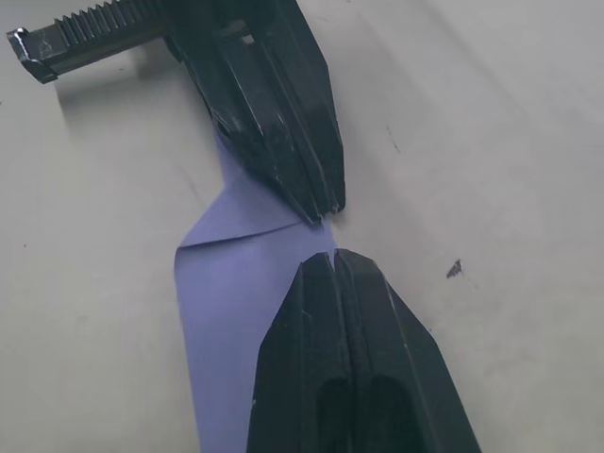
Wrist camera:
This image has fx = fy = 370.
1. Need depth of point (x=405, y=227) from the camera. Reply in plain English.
115 mm, roughly.
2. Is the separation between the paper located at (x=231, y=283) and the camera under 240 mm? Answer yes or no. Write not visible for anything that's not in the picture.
Yes
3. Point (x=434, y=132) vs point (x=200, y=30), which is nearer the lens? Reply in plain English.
Point (x=200, y=30) is closest.
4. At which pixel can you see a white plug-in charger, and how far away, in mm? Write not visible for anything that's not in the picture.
not visible
